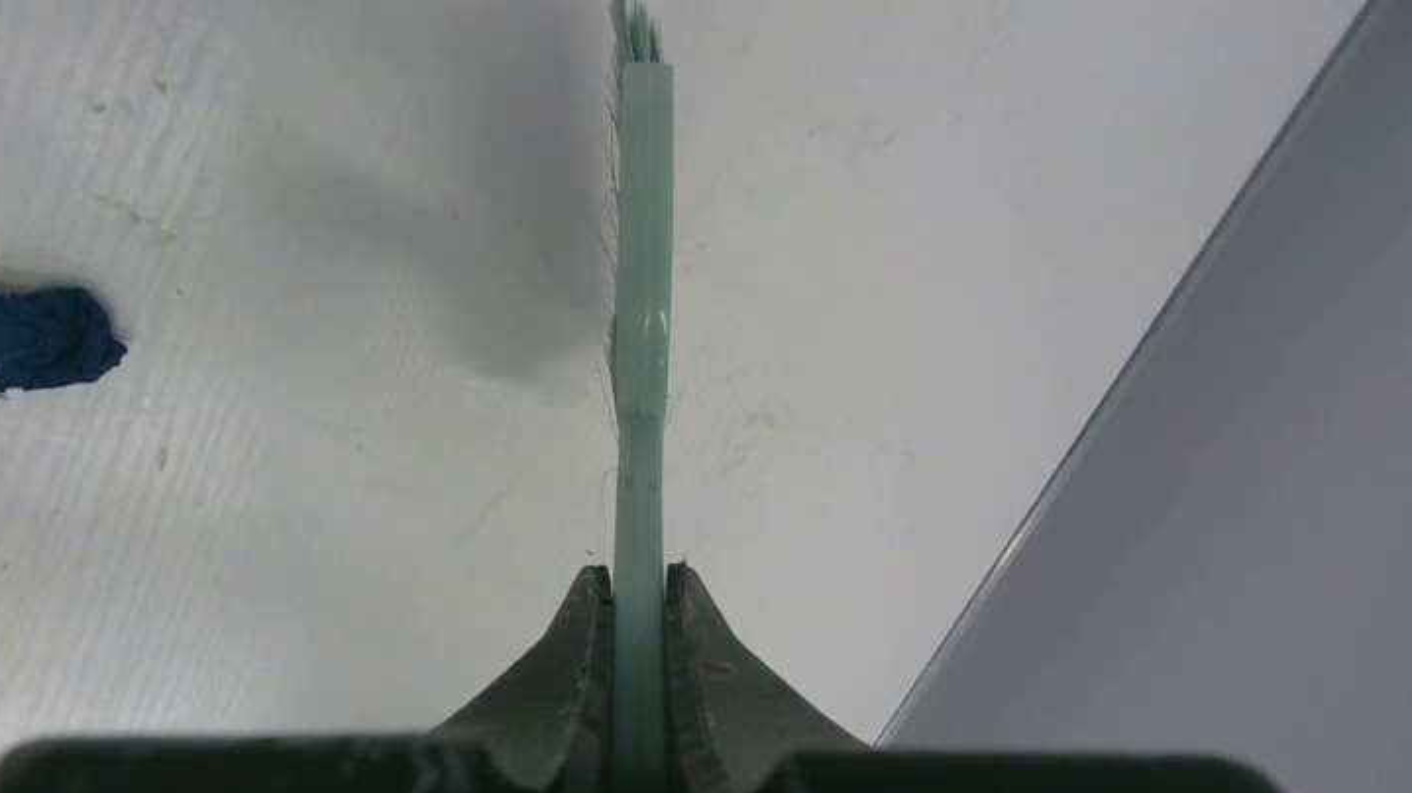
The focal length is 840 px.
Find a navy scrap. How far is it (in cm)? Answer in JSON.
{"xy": [40, 338], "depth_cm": 22.9}
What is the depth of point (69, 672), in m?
0.28
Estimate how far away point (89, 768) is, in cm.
3.3
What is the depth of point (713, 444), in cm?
34.6
